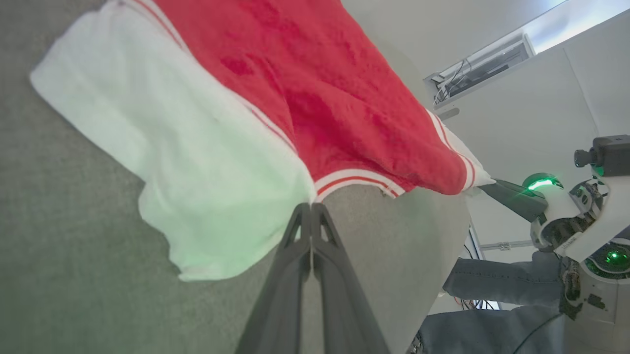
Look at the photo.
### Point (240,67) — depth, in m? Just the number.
0.164

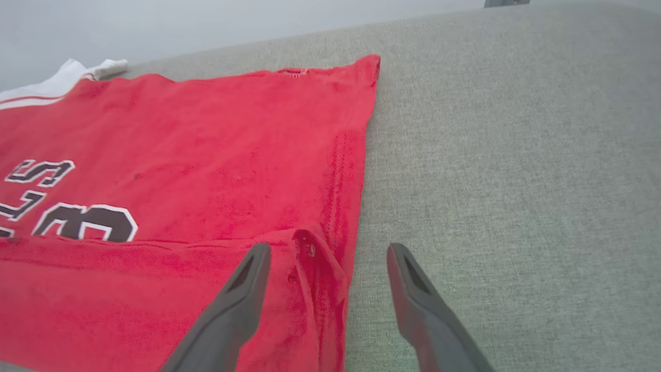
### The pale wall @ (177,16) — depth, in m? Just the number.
0.421

